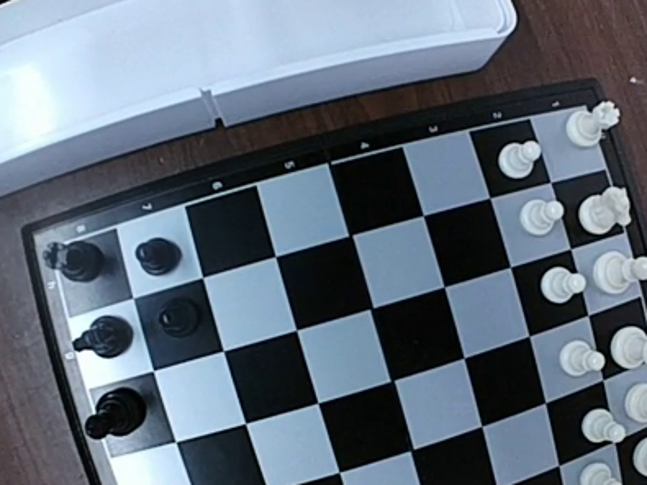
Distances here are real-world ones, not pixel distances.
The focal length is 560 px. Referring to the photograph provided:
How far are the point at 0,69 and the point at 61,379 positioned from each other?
161 millimetres

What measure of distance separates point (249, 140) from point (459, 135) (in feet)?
0.31

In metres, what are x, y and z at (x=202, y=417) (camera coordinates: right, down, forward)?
(-0.051, 0.072, 0.220)

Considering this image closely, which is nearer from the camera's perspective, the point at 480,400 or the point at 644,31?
the point at 480,400

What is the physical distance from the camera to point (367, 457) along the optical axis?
0.725 feet

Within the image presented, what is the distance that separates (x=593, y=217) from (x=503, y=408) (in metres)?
0.09

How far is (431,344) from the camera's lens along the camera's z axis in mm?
227

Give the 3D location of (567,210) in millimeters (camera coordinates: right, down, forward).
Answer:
(111, -16, 237)

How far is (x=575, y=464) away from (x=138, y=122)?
24.4cm

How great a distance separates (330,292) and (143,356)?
8.3 cm

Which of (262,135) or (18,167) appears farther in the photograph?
(262,135)

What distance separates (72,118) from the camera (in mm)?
246

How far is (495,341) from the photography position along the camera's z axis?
22.8 centimetres

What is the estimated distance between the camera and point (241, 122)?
0.25m

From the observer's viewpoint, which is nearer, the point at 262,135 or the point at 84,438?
the point at 84,438

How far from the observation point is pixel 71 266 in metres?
0.21

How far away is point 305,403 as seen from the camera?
22.3 centimetres

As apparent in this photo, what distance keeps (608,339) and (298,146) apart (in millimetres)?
165

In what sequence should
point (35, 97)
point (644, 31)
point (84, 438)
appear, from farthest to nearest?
1. point (644, 31)
2. point (35, 97)
3. point (84, 438)

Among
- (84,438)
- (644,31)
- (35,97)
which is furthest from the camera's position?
(644,31)

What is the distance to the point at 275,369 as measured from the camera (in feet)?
0.73

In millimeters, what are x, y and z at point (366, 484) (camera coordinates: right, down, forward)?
(18, 102, 220)

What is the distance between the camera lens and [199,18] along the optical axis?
254 mm
